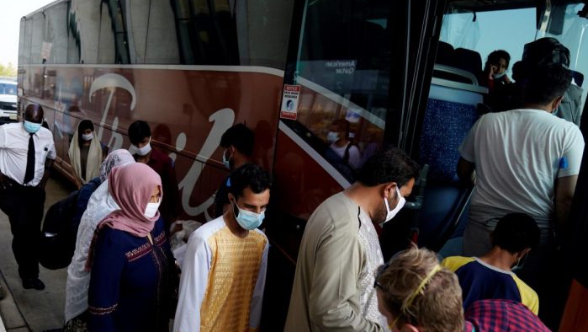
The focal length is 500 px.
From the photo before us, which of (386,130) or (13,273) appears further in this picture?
(13,273)

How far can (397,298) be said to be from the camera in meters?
1.51

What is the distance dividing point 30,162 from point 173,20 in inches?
82.6

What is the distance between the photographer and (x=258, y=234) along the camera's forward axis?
2.86 metres

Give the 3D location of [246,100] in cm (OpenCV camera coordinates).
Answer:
(-39, -53, 406)

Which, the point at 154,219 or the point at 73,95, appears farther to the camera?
the point at 73,95

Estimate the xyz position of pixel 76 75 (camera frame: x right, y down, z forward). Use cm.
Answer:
(-363, -151, 837)

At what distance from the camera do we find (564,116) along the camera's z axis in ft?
10.4

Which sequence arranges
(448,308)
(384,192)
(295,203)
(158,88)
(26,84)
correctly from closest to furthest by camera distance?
(448,308)
(384,192)
(295,203)
(158,88)
(26,84)

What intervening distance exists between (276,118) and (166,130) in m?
2.11

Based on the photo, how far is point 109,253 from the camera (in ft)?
8.08

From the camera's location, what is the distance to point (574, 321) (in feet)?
7.00

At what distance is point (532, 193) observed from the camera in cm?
259

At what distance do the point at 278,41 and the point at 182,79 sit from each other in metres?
1.65

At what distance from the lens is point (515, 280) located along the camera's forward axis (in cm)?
226

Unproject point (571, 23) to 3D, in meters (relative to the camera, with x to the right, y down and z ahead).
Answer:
(1.80, -0.93, 3.29)

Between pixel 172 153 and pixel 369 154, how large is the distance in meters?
2.90

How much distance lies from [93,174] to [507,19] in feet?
18.0

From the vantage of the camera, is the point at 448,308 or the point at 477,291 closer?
the point at 448,308

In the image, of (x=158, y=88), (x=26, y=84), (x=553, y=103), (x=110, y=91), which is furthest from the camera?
(x=26, y=84)

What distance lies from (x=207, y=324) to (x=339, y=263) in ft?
3.42

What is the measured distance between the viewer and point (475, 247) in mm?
2820

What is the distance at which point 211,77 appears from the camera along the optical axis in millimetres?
4562
